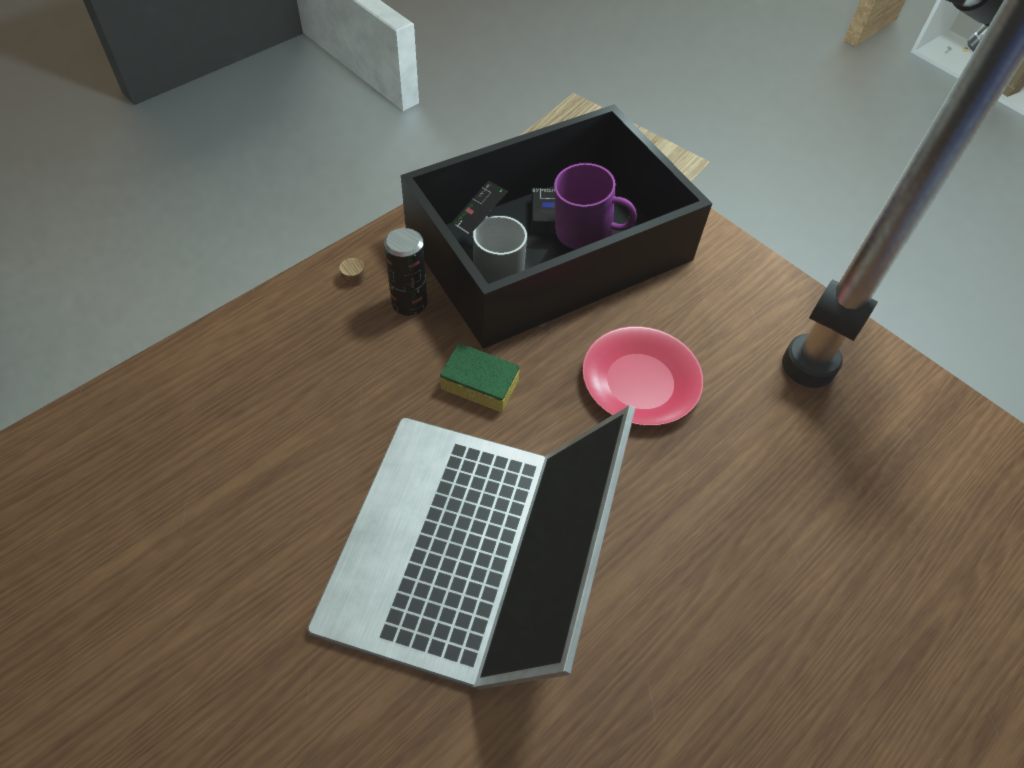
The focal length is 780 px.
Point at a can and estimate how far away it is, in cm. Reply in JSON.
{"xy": [406, 271], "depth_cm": 106.8}
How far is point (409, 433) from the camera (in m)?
1.026
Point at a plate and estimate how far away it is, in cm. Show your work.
Pixel: (643, 374)
Edges: (587, 353), (699, 397)
Size in the image = √((699 − 587)² + (397 − 353)²) = 120 px
True size ≈ 16.6 cm
Depth = focal length × true size / size in the image = 780 × 16.6 / 120 = 107.9 cm
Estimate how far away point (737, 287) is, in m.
1.213
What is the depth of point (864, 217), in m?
2.226
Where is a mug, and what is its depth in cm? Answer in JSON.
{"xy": [499, 241], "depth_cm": 119.9}
